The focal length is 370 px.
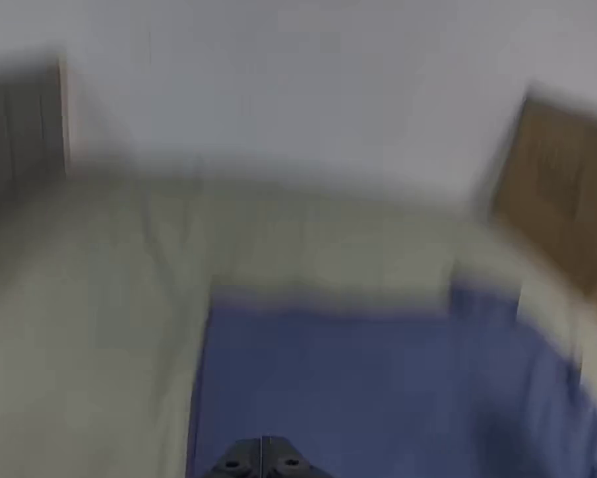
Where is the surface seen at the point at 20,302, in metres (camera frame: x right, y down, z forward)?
(-0.424, 0.086, 0.462)

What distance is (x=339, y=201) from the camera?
1017 mm

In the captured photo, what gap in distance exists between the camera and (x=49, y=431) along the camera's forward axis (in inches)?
11.75

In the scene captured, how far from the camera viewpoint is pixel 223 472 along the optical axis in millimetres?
79

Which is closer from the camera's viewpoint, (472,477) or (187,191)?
(472,477)

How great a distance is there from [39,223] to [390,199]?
93.4 cm

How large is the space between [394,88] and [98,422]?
116.4 cm

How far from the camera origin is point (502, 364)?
519 millimetres

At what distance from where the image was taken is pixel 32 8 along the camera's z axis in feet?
2.84

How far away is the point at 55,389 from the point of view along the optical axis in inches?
13.65

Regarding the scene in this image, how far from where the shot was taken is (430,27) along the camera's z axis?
1.03 metres

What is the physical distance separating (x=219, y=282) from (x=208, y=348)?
0.489 ft

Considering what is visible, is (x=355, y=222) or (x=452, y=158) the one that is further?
(x=452, y=158)

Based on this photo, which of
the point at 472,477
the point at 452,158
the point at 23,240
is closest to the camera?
the point at 472,477

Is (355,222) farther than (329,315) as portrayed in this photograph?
Yes

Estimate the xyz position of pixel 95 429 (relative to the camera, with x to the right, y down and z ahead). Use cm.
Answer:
(-21.1, 19.6, 31.8)

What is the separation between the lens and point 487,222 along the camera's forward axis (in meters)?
1.12

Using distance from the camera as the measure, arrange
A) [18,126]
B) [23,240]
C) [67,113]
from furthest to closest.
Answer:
1. [67,113]
2. [18,126]
3. [23,240]

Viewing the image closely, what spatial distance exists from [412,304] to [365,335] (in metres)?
0.14

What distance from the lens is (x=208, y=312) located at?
1.696ft

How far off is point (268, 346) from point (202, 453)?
179 mm

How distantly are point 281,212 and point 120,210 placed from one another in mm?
372

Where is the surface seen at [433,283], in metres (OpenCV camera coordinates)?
(0.265, 0.081, 0.702)
